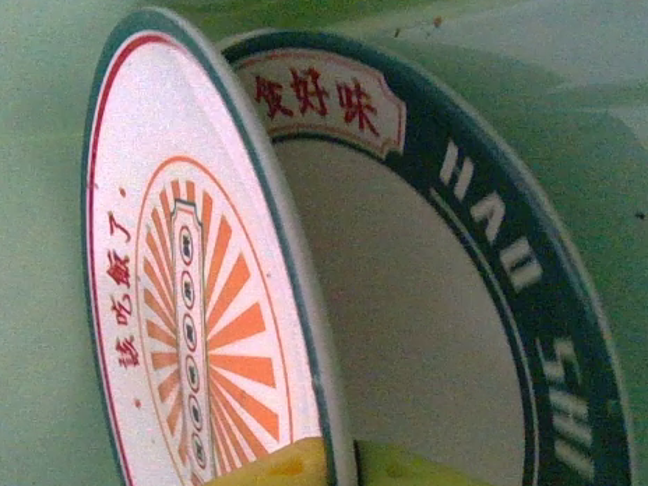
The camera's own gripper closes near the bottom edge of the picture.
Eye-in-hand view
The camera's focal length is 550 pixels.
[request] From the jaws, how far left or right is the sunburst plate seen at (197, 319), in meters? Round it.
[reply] left 0.04 meters
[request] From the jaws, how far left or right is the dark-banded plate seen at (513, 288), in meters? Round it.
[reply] right 0.04 meters
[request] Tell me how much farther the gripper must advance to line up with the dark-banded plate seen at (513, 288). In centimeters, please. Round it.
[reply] 4 centimeters
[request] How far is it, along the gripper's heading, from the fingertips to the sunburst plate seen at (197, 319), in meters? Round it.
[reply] 0.07 meters
